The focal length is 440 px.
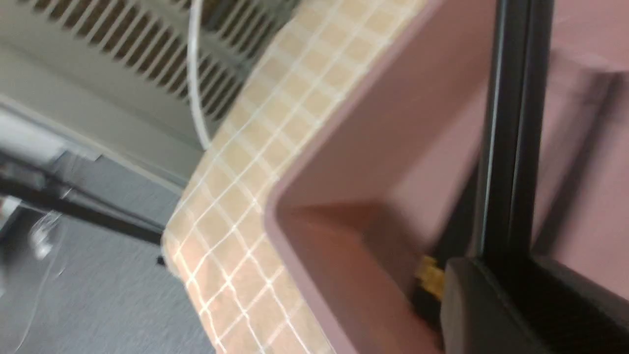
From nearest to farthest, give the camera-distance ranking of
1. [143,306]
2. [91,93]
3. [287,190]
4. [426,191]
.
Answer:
[287,190], [426,191], [91,93], [143,306]

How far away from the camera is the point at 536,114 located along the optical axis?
0.107 metres

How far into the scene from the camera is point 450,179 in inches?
16.97

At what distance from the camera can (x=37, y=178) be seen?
223.1 cm

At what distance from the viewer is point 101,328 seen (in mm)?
1833

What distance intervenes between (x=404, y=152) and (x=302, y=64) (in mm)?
218

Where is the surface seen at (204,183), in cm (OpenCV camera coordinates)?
(-16.4, -0.2, 61.2)

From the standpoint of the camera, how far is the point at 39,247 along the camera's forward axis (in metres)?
2.479

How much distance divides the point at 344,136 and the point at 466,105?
143 millimetres

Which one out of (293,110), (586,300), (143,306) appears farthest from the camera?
(143,306)

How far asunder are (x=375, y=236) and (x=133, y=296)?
1.611 m

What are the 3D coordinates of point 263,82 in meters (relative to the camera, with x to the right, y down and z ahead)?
(-0.085, -0.144, 0.626)

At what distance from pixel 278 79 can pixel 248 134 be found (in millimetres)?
86

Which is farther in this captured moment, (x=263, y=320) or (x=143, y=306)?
(x=143, y=306)

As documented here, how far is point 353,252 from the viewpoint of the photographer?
1.410 ft

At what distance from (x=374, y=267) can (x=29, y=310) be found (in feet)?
8.086

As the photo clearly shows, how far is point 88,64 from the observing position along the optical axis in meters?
0.669

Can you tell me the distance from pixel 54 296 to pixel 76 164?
731 mm

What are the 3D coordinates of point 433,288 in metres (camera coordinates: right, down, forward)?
(0.095, 0.091, 0.391)

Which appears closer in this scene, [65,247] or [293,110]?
[293,110]

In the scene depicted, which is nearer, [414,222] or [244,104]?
[414,222]

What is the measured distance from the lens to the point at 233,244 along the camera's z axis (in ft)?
1.734

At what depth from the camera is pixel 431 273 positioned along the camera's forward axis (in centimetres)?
39.9
